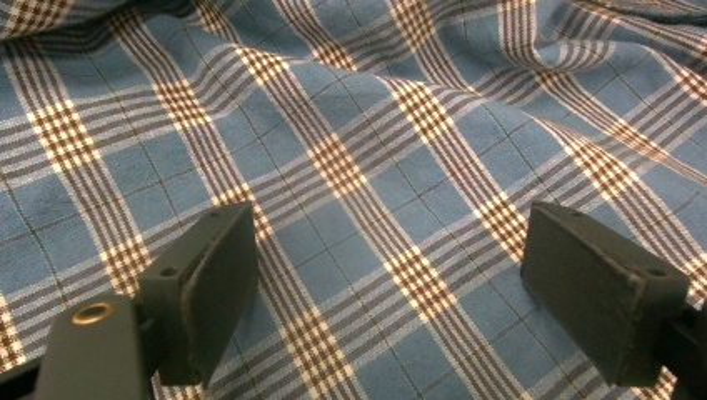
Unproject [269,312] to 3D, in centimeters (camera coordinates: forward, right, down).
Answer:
(9.4, -2.2, 2.9)

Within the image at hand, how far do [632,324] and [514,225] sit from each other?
4.3 cm

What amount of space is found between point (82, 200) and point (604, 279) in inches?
5.48

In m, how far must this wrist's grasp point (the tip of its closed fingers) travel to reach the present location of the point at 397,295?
0.025

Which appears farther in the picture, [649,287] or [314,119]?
[314,119]

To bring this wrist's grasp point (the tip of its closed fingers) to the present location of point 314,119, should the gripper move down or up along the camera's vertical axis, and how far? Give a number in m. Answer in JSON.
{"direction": "up", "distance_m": 0.035}

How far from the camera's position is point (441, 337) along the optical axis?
4.20 inches

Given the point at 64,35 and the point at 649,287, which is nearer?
the point at 649,287

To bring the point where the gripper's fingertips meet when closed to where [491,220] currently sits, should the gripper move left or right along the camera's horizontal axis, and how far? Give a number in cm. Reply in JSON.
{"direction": "right", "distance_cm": 3.1}

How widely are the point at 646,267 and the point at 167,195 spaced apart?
116 millimetres

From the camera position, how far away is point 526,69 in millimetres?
152

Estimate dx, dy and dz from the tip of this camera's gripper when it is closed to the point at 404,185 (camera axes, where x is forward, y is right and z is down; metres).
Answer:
(0.001, 0.006, -0.012)

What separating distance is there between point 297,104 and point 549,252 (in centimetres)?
8.7

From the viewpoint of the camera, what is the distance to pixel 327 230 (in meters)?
0.104

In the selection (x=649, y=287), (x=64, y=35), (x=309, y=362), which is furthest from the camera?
(x=64, y=35)

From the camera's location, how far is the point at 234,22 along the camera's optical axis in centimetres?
14.8

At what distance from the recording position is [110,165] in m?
0.107

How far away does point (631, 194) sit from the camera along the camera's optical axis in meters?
0.109

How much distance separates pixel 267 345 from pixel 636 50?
0.625 ft

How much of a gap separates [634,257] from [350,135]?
0.082 m

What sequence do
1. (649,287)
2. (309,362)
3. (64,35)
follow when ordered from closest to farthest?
(649,287), (309,362), (64,35)

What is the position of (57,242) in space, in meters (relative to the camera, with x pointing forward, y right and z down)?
(0.112, -0.092, 0.013)

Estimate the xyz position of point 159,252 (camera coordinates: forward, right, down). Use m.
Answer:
(0.099, -0.053, 0.014)

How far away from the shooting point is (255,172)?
111 millimetres

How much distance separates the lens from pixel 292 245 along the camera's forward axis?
101 millimetres

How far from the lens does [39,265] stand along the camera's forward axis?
10.9cm
